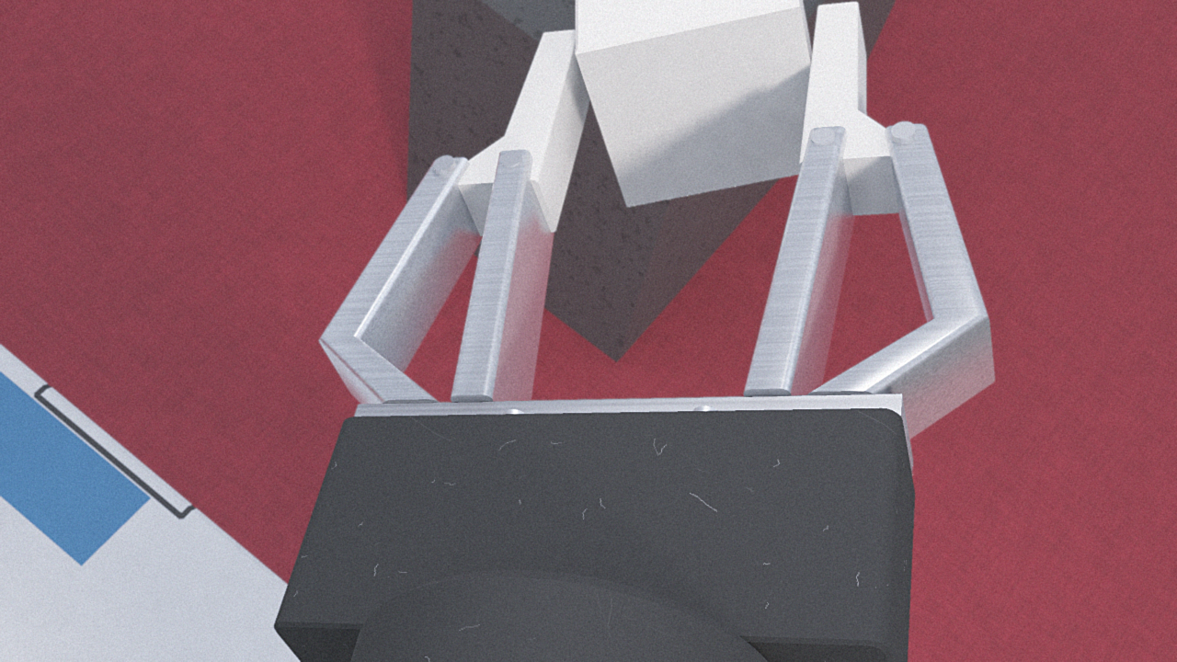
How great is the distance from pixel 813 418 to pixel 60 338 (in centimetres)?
133.5

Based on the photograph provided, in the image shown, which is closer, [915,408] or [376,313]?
[915,408]

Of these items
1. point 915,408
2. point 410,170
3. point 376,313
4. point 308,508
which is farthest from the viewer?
point 410,170

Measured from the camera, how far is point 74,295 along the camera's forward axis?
1.476 meters

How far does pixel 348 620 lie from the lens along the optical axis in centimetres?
23.6

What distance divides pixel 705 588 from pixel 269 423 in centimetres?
126.2

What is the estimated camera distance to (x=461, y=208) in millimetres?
309

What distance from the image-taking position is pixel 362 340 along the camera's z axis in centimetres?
28.4

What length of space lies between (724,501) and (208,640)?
0.392 m

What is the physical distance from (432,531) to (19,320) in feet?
4.350

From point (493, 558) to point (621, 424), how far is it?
3.1 cm

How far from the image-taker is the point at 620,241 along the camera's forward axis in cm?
133.5

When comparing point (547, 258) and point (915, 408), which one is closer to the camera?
point (915, 408)

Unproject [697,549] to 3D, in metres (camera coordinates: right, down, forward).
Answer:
(0.017, 0.033, 0.227)

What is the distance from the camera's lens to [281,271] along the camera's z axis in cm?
151.6

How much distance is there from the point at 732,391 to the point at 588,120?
0.401 meters

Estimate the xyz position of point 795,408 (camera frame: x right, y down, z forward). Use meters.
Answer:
(0.034, 0.013, 0.245)

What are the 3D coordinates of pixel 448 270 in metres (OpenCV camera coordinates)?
(-0.029, -0.012, 0.308)

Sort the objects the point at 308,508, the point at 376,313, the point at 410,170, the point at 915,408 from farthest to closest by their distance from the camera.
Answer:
the point at 410,170, the point at 308,508, the point at 376,313, the point at 915,408

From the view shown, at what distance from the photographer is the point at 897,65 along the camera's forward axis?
5.697 feet

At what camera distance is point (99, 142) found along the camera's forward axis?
5.113ft

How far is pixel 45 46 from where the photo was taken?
5.260ft
